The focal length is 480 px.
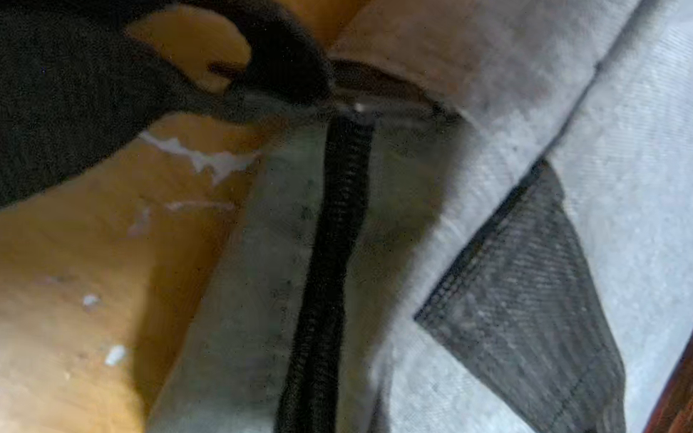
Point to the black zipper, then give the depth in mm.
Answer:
(319, 318), 91 mm

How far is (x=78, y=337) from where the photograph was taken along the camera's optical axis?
0.098 meters

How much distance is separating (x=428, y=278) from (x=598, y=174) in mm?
58

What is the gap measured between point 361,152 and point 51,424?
8.3 cm

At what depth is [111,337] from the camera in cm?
10.3

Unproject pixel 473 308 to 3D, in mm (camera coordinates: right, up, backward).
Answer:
(26, -17, -98)

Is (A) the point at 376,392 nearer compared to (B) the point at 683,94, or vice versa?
(A) the point at 376,392

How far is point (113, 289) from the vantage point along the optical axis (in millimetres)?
99

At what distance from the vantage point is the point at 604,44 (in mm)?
98

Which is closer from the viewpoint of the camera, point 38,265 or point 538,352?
point 38,265

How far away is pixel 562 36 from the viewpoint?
93 millimetres

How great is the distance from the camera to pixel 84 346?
0.326 feet

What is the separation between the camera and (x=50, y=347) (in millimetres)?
94

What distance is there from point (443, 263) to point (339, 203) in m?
0.022

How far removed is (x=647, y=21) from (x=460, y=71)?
0.167 feet

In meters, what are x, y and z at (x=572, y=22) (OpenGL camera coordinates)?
(0.045, 0.036, -0.093)

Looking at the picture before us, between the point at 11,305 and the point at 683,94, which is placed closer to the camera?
the point at 11,305

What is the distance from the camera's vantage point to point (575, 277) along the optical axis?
0.409ft
